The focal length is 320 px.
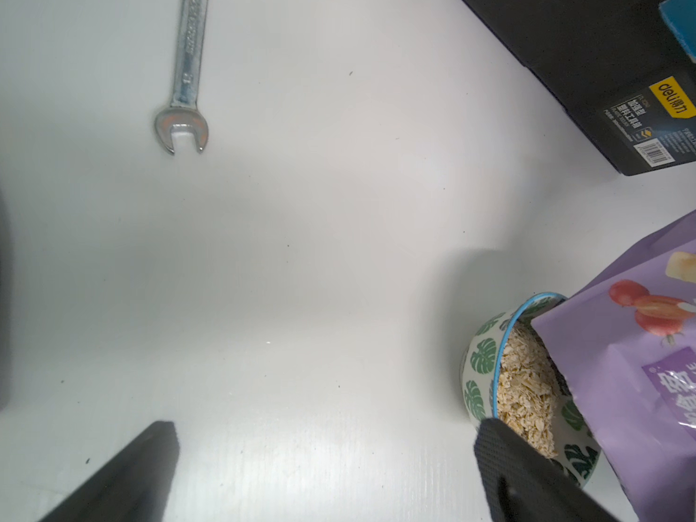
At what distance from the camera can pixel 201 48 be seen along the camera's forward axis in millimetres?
176

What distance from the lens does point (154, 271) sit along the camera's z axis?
15.5cm

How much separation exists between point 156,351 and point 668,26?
41.2 cm

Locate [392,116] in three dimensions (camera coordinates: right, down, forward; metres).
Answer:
(0.033, -0.104, 0.242)

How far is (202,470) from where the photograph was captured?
159 millimetres

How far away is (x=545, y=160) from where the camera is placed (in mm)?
338

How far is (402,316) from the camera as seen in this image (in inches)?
9.05

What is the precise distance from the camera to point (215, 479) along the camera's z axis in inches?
6.35

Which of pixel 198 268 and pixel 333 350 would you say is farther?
pixel 333 350

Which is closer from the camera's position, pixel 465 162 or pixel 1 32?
pixel 1 32

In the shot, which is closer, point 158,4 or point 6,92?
point 6,92

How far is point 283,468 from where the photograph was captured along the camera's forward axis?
179 millimetres

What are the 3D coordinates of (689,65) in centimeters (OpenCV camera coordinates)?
(28.3, -15.4, 28.1)

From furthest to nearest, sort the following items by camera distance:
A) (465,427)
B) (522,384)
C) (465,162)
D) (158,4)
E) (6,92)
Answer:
(465,162), (465,427), (522,384), (158,4), (6,92)

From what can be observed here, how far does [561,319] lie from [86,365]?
0.272 m

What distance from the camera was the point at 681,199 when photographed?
50.1 cm

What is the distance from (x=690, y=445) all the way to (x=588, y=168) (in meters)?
0.287

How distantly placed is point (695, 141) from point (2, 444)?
1.861 feet

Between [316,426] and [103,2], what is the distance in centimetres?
24.8

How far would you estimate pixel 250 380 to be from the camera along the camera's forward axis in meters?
0.174

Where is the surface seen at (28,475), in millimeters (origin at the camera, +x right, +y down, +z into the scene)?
(-135, 85, 126)

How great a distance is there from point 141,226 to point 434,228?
0.200 meters

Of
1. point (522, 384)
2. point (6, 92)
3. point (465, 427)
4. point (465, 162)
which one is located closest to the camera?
point (6, 92)
